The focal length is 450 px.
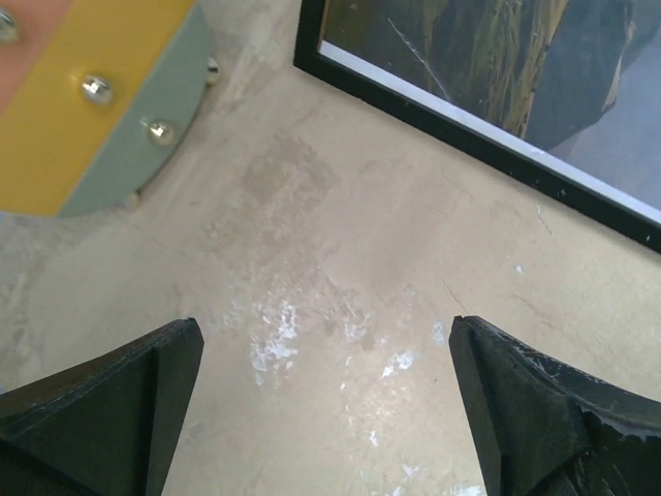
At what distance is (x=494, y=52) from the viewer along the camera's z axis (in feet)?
1.095

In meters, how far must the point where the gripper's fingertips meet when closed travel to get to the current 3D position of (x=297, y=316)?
0.264

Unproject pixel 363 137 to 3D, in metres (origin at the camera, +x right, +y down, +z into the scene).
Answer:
(0.031, -0.103, 0.415)

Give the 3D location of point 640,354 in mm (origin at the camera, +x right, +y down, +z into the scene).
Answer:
(246, 85, 336)

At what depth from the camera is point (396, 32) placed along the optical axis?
368mm

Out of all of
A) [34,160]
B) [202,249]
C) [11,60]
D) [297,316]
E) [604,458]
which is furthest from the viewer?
[202,249]

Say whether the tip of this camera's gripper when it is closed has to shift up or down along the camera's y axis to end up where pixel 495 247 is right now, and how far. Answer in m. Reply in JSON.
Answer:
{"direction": "up", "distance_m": 0.027}

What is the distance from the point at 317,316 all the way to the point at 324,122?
0.602 ft

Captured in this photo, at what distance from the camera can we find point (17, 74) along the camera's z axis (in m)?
0.287

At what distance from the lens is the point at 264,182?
0.433m

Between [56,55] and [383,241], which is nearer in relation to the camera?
[56,55]

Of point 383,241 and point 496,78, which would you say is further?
point 383,241

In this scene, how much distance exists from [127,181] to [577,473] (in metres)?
0.422

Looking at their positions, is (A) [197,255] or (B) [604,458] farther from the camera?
(A) [197,255]

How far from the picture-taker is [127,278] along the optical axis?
0.456m

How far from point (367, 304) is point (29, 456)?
1.093ft

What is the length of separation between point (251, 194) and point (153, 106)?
0.371ft

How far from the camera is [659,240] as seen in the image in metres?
0.333

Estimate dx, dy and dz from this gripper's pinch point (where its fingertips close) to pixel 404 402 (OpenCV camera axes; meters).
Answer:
(0.065, 0.106, 0.228)

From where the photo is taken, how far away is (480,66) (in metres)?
0.344

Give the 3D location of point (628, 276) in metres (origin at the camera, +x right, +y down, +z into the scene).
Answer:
(0.241, 0.023, 0.345)

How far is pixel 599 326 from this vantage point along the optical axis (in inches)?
13.63

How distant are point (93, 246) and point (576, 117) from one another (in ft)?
1.529

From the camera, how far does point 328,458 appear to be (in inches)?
15.20

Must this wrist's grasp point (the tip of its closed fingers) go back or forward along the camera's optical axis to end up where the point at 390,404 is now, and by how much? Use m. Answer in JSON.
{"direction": "forward", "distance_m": 0.231}

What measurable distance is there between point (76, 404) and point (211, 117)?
413 mm

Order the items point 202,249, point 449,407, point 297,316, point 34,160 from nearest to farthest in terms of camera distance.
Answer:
point 34,160, point 449,407, point 297,316, point 202,249
